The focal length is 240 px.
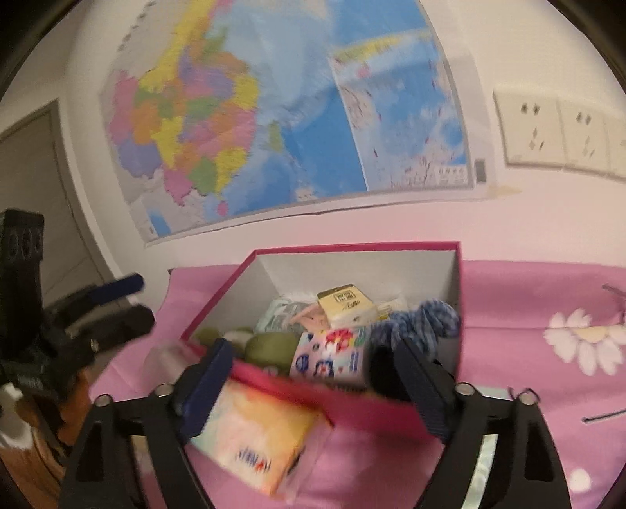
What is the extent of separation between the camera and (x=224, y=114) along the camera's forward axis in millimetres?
295

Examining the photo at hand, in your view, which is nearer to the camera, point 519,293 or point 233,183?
point 519,293

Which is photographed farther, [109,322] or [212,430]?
[212,430]

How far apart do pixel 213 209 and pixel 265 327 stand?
0.260m

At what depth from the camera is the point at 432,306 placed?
0.488ft

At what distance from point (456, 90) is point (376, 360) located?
0.925ft

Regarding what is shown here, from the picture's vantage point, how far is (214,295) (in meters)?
0.294

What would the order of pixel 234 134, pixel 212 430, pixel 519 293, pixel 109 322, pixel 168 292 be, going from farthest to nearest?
pixel 168 292, pixel 234 134, pixel 519 293, pixel 212 430, pixel 109 322

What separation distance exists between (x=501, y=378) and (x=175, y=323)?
58.0 centimetres

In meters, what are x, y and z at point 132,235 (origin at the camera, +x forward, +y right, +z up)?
(0.722, -0.700, 0.151)

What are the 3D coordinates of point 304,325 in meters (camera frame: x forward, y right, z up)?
(0.291, -0.013, -0.061)

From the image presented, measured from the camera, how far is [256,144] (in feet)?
1.012

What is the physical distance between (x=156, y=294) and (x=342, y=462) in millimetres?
1066

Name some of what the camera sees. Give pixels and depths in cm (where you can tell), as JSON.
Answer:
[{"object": "door", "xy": [35, 176]}, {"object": "green plush", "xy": [270, 347], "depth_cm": 23.4}, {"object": "floral tissue pack", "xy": [333, 352], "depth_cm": 20.4}, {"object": "open pink-rimmed box", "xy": [352, 247], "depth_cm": 27.7}, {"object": "large pastel tissue pack", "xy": [254, 435], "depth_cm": 16.2}, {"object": "yellow tissue pack", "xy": [346, 305], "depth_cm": 25.9}]

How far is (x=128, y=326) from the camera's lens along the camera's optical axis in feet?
0.321

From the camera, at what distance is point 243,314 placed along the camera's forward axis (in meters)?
0.336

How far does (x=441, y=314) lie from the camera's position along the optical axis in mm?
148

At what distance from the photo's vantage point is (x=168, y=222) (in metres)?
0.538
